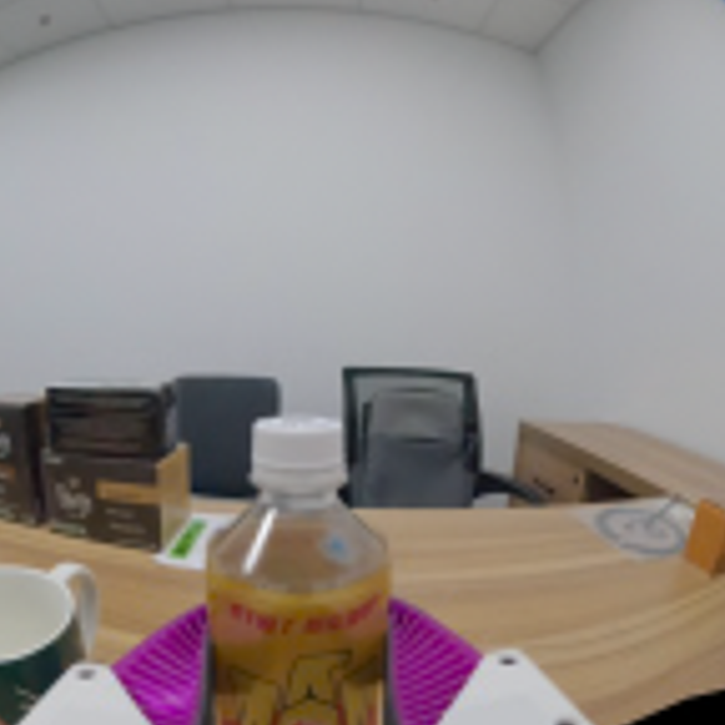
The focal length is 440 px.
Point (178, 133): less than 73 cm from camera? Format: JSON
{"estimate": false}
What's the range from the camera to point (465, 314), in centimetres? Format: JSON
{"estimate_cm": 165.3}
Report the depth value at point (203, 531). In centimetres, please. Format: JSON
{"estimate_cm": 45.3}
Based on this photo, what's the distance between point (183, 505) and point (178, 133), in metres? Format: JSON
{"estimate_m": 1.569}
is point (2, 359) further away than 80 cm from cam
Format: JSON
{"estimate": true}
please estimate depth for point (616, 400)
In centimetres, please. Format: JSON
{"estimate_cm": 144.1}
